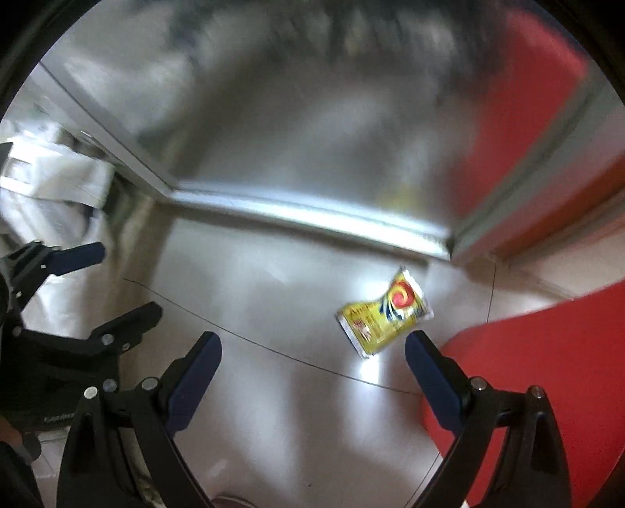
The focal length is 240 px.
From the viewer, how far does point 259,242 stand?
0.858ft

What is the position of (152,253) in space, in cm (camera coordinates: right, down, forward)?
(-21.6, -1.7, 26.8)

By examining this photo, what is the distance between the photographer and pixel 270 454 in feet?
0.657

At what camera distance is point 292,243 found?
25.8 centimetres

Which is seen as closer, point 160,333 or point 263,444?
point 263,444

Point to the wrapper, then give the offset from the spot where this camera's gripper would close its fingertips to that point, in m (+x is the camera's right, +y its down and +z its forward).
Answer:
(385, 313), offset (0.071, 0.011, 0.102)

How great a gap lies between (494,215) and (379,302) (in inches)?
5.67

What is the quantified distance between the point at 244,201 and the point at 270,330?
0.131 m

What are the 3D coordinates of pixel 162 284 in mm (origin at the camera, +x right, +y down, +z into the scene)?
(-191, 23, 259)

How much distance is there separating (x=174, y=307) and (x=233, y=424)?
15.4 cm

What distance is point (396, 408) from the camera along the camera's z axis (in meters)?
0.201

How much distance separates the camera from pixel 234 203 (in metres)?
0.222

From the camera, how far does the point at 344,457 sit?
0.192 metres

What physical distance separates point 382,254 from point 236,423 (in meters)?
0.246

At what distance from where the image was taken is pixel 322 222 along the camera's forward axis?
206mm

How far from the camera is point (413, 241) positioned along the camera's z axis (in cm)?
19.1

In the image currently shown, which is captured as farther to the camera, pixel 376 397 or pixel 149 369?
pixel 149 369
